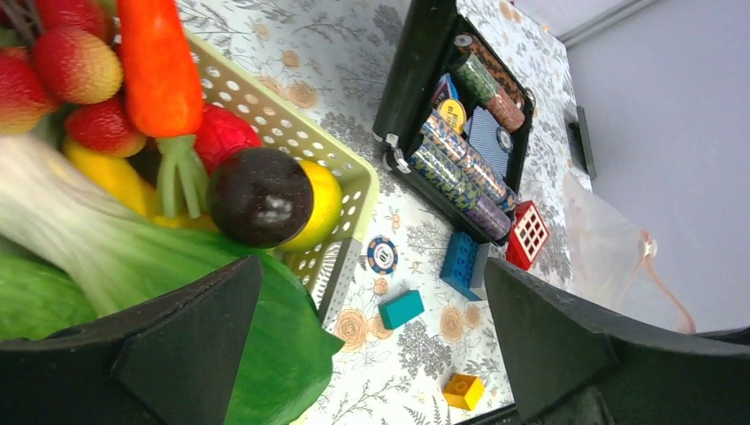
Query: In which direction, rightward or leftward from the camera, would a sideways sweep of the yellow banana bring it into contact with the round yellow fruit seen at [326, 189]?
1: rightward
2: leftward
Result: 1
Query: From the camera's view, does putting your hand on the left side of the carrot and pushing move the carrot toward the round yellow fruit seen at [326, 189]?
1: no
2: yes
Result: 2
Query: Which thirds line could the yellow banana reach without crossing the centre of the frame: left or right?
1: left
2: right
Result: 1
